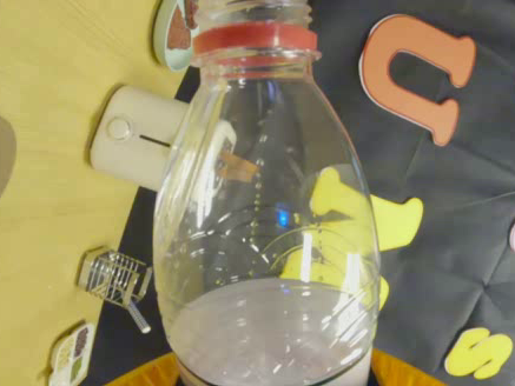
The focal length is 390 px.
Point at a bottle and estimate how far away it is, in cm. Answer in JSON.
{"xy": [268, 257], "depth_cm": 8.9}
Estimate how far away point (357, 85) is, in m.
0.841
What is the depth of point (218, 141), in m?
0.092
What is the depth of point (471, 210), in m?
0.934
